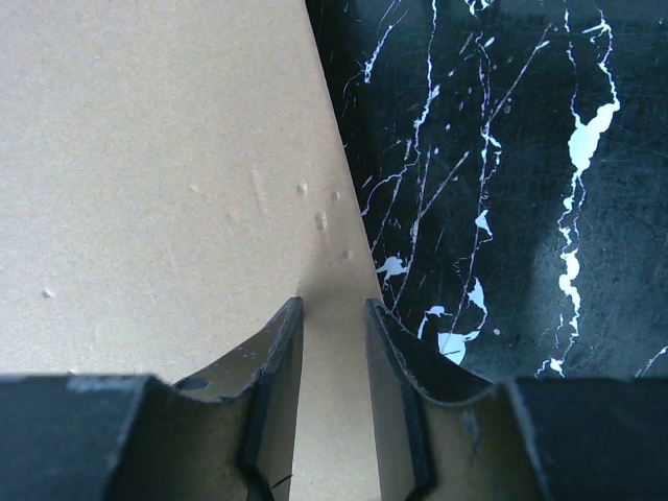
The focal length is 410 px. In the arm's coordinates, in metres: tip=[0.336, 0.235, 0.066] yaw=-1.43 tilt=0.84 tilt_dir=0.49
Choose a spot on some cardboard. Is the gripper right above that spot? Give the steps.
Cardboard: pixel (177, 195)
Spot straight below the gripper: (336, 306)
Offset right in the picture ≈ -0.055 m
Offset up in the picture ≈ 0.041 m
Picture right, in the arm's axes = (cos(yaw), sin(yaw)) = (cos(-1.43), sin(-1.43)) = (0.140, -0.990)
Picture up, in the arm's axes = (-sin(yaw), cos(yaw)) = (0.990, 0.140)
Move = offset right · picture right + offset up · picture up = -0.055 · (0.140, -0.990) + 0.041 · (0.990, 0.140) = (0.033, 0.060) m
Target = tip + move = (0.336, 0.235) + (0.033, 0.060) = (0.369, 0.295) m
Length of the move = √(0.033² + 0.060²) = 0.068 m
Lined up (within 0.02 m)? 0.068 ≥ 0.02, so no
